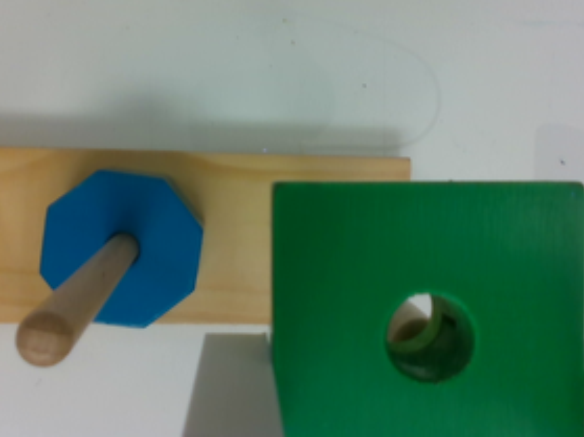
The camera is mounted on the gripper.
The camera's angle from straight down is 8 deg.
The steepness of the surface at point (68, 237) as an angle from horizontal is 3 deg.
